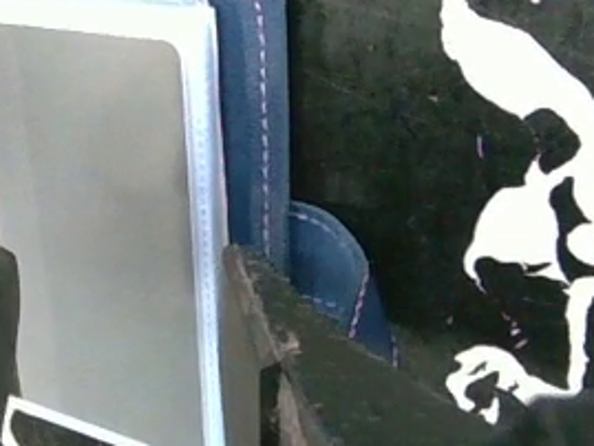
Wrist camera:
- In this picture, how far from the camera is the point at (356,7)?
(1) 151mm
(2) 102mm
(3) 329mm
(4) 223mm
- (1)
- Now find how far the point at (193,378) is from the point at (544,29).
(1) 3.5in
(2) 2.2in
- (1)
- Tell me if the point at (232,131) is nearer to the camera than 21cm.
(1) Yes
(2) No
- (1)
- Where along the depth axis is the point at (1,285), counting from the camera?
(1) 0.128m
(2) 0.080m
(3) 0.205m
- (1)
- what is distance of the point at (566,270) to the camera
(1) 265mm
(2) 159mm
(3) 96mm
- (2)
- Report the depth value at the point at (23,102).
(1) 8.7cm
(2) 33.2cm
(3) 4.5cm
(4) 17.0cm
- (4)
